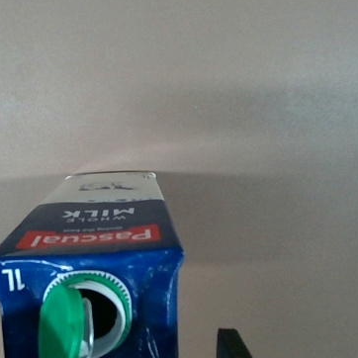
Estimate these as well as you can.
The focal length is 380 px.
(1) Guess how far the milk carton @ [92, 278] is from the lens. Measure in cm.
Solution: 12.8 cm.
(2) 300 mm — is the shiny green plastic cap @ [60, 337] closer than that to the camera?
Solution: Yes.
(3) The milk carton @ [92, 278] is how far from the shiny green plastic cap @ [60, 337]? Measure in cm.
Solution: 2.3 cm.
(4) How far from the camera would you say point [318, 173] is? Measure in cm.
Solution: 33.9 cm.
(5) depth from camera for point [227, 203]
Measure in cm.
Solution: 33.2 cm.
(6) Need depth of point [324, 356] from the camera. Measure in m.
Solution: 0.373 m.
